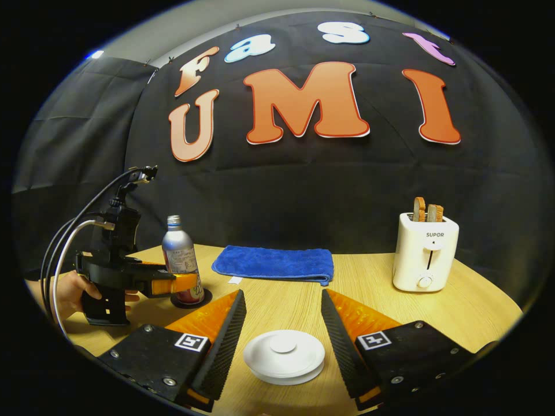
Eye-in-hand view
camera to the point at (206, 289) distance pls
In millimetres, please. Approx. 349 millimetres
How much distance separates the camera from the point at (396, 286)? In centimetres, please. Approx. 27.6 centimetres
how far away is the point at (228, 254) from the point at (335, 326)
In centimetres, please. Approx. 47.3 centimetres
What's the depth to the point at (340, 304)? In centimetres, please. Approx. 11.5 centimetres
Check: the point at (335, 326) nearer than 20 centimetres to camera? Yes
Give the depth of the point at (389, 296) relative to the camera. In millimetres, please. Approx. 268 millimetres
